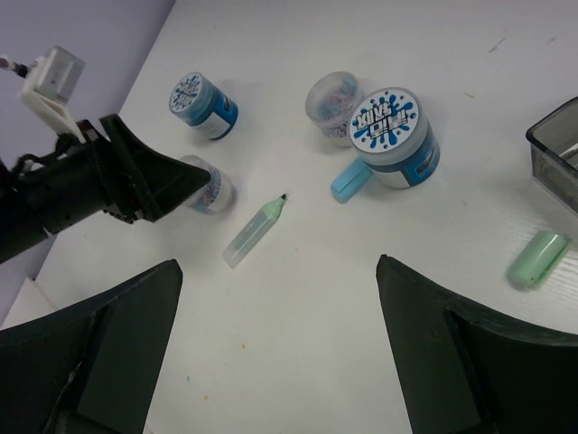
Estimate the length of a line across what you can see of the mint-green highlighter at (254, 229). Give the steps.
Physical span ≈ 10.7 cm
Opposite edges: (226, 261), (286, 195)
Span in the image = sqrt((286 - 226)^2 + (261 - 195)^2) = 89 px
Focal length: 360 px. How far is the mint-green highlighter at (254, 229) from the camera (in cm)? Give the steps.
Depth = focal length * physical span / span in the image = 360 * 10.7 / 89 = 43.3 cm
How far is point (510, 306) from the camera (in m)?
0.260
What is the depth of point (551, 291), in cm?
25.0
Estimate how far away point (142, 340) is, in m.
0.110
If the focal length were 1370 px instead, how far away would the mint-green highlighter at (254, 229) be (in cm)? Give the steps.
Depth = focal length * physical span / span in the image = 1370 * 10.7 / 89 = 164.7 cm
